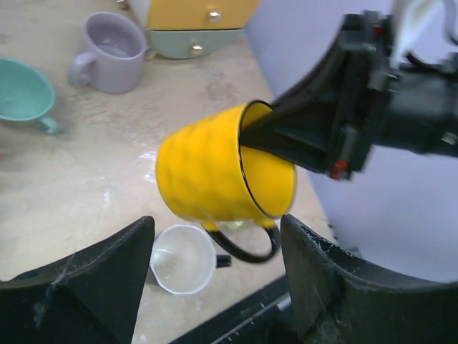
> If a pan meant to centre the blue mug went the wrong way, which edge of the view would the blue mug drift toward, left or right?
left
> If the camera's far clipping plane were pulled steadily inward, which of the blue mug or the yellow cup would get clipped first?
the blue mug
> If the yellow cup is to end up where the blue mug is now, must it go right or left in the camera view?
left
